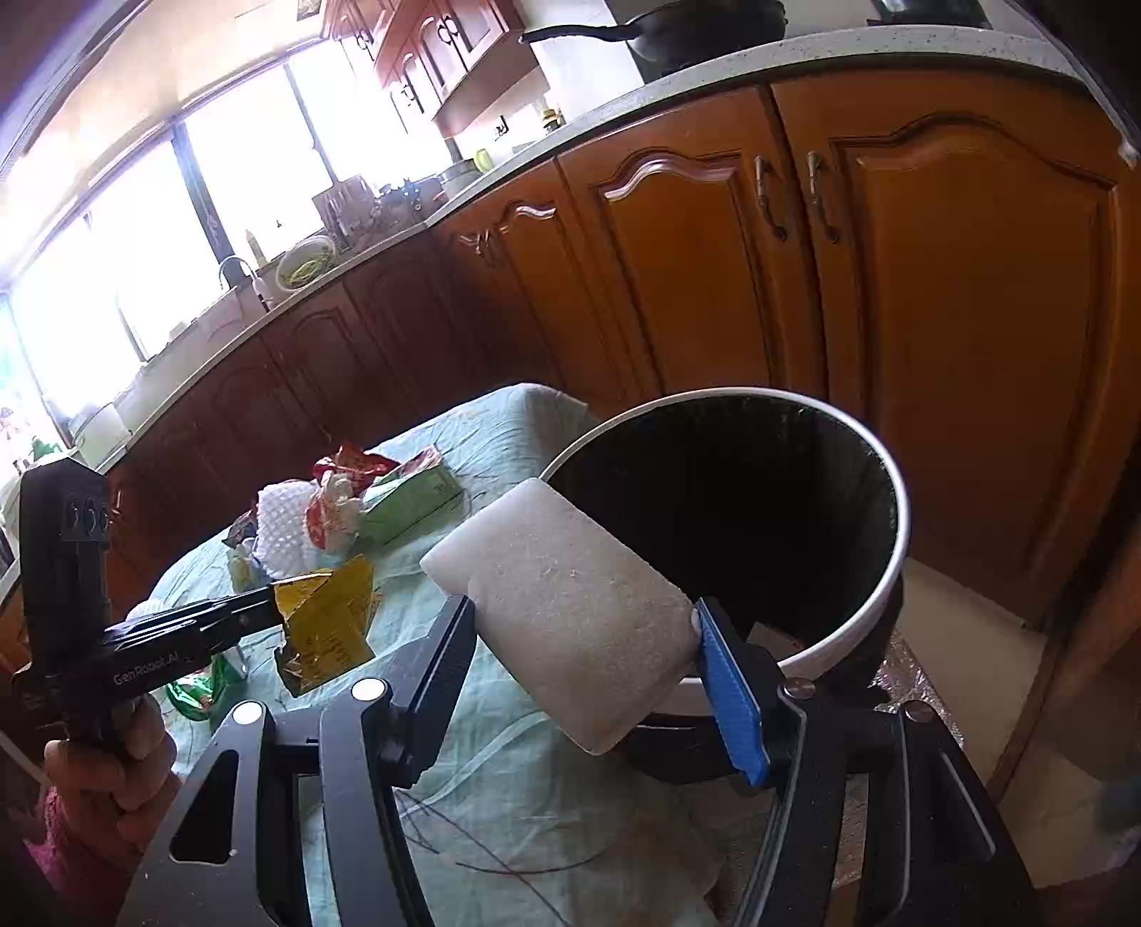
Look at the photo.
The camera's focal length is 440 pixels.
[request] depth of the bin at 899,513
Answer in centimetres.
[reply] roughly 14.9 cm
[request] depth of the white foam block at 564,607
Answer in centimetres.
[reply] roughly 11.9 cm
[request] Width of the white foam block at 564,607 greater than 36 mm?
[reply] yes
